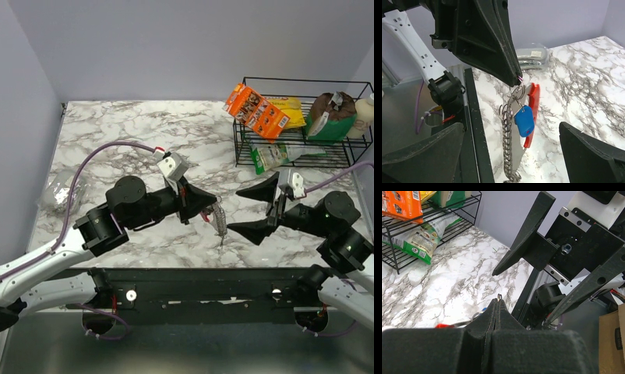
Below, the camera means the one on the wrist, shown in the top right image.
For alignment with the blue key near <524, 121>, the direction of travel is right.
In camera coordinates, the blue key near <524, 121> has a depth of 17 cm.
